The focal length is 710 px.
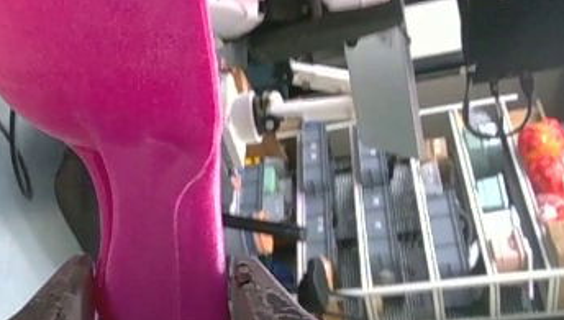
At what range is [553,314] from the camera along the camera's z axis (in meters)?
4.622

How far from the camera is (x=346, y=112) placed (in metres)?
1.570

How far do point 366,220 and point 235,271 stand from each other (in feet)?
15.583

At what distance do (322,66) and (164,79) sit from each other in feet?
4.554

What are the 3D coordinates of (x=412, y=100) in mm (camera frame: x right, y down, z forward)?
(189, -87, 1101)

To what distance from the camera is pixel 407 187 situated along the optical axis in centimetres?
494.3

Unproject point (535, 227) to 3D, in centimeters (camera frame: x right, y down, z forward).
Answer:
(153.1, 42.1, 460.7)

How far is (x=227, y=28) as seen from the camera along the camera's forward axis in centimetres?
54.9

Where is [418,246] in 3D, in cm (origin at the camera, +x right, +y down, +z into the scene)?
(86.2, 56.8, 473.3)

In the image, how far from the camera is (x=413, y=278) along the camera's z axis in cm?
463.3

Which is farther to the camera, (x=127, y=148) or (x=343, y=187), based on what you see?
(x=343, y=187)

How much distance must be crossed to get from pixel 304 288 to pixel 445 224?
3.510ft

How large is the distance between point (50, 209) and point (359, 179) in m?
4.266

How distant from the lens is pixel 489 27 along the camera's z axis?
951mm

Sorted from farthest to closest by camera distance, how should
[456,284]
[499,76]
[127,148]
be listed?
[456,284] → [499,76] → [127,148]

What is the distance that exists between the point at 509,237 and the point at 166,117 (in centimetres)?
477.7

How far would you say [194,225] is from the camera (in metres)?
0.125

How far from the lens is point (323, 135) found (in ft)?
16.685

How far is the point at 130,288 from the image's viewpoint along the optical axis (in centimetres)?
12.3

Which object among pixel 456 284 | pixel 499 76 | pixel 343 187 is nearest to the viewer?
pixel 499 76

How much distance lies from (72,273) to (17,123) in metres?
0.628

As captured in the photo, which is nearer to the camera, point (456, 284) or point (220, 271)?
point (220, 271)
